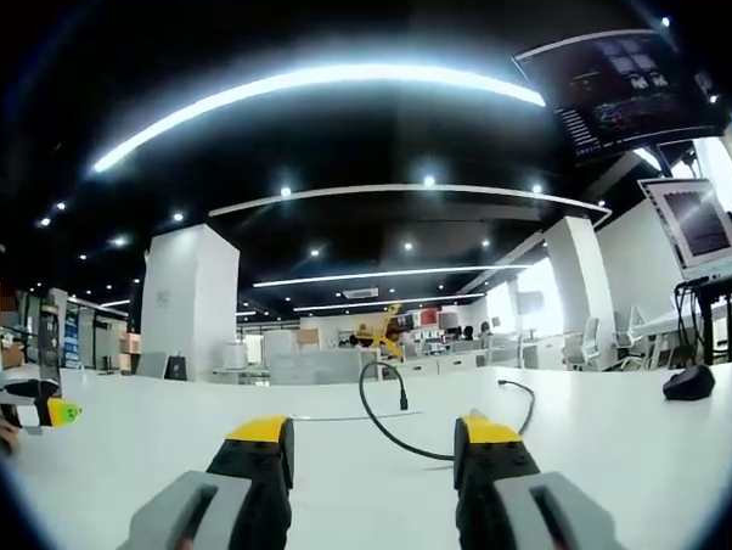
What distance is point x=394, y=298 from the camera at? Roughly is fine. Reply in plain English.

Relative to the camera, point x=394, y=298 sits at a depth of 5.5 metres.

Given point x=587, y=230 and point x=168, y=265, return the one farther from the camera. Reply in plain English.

Depth comparison of point x=587, y=230 and point x=168, y=265: the farther is point x=587, y=230.

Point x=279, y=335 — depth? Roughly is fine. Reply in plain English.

The camera sees point x=279, y=335 at a depth of 2.5 metres.

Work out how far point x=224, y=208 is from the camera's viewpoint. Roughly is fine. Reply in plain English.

Point x=224, y=208 is at a depth of 2.8 metres.

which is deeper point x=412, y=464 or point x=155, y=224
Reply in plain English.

Comparing how far point x=412, y=464 and point x=155, y=224 are from the camera, the farther is point x=155, y=224.

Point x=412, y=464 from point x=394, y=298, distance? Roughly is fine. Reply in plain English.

Point x=394, y=298 lies at a distance from point x=412, y=464 of about 5.3 metres.

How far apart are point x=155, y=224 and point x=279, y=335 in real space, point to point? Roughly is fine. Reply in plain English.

Measured point to point, point x=155, y=224 and point x=279, y=335 are 2.9 metres apart.

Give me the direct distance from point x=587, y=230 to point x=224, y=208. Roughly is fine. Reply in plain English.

Measured point to point, point x=587, y=230 and point x=224, y=208 are 5.6 metres apart.

